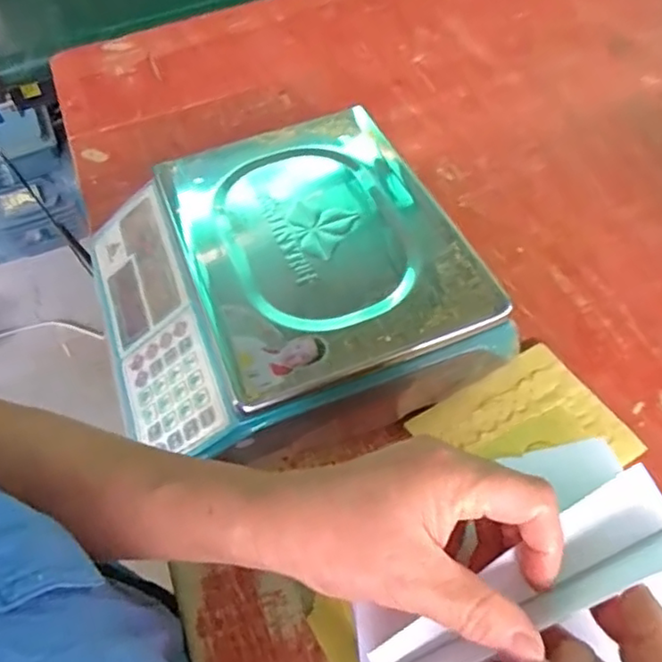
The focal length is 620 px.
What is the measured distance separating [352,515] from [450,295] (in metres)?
0.272

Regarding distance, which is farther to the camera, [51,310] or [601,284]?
[51,310]

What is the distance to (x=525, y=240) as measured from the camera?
25.76 inches

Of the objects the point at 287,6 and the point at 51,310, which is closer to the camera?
the point at 287,6

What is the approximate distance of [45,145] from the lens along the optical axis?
1356 mm

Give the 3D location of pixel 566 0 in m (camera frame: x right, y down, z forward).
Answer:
(0.353, -0.497, 0.922)

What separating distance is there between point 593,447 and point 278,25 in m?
0.806

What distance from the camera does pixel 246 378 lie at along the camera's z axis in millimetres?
455

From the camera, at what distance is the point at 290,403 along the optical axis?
45.8 centimetres

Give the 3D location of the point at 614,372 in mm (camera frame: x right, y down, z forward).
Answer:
(254, 37, 564)

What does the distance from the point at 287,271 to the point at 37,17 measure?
2.426 ft

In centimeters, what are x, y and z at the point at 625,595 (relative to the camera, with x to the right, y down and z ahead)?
(11.9, 10.7, 25.8)

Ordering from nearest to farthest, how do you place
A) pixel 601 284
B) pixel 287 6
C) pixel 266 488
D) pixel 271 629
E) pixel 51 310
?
pixel 266 488 → pixel 271 629 → pixel 601 284 → pixel 287 6 → pixel 51 310

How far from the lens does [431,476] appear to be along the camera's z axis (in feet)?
0.856

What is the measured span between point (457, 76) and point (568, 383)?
1.547 feet

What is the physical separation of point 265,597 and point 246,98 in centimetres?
63.0

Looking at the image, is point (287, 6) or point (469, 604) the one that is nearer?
point (469, 604)

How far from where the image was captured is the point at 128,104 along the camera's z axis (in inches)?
31.87

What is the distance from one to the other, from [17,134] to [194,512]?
1.328 metres

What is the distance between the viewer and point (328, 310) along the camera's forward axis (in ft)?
1.608

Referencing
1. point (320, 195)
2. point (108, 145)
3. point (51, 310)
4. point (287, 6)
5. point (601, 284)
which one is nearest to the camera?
point (320, 195)

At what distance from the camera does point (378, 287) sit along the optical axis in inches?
19.50

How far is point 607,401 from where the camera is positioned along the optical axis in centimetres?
54.9
